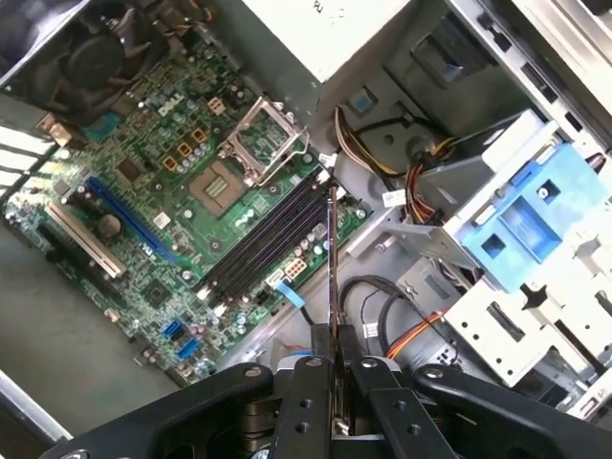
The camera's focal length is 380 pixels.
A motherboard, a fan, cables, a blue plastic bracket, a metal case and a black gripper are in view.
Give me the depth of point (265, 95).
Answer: 359mm
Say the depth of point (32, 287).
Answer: 311mm
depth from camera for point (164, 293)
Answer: 355mm
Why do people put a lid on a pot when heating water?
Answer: A lid keeps the heat in, so the water boils faster.
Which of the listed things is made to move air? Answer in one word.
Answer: Fan
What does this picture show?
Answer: A black gripper reaches into an open desktop computer case with a green motherboard, a fan, cables and a blue plastic bracket inside.
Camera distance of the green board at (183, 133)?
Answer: 349mm
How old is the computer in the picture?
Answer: I can't tell the computer's age from the photo.
